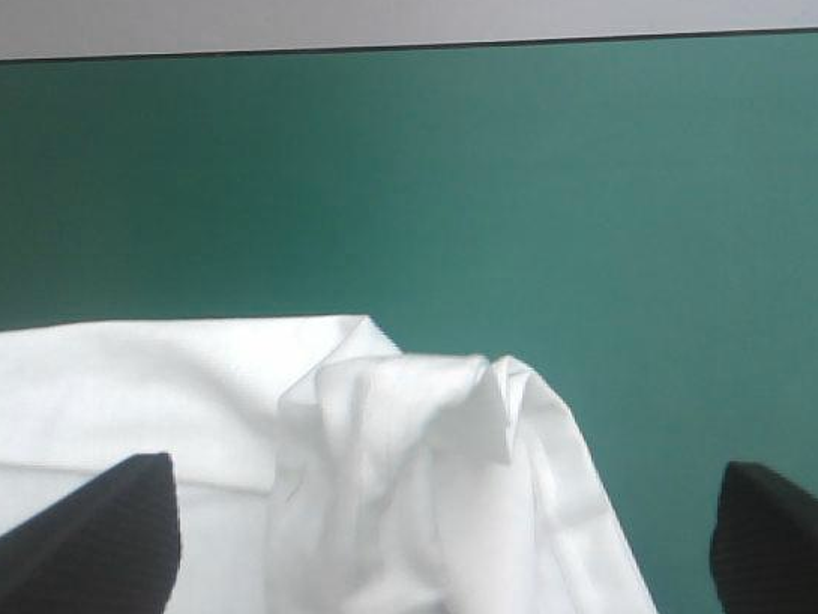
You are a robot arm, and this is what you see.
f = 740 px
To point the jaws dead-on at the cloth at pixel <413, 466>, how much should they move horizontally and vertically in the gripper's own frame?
The alignment correction needed for the cloth at pixel <413, 466> in the end effector's frame is 0.3 inches to the left and 1.1 inches down.
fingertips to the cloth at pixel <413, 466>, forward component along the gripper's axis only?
2.3 inches forward.
